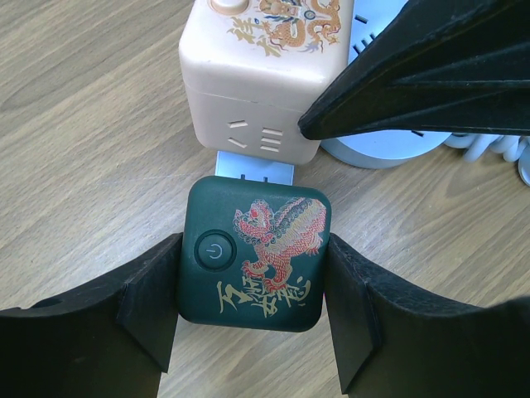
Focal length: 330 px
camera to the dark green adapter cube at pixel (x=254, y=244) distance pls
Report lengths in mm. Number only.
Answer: 122
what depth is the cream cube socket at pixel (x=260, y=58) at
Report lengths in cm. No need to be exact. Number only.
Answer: 10
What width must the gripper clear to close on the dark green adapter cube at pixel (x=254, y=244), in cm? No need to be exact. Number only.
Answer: 5
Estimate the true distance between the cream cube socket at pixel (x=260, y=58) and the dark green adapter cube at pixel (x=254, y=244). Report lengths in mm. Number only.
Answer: 64
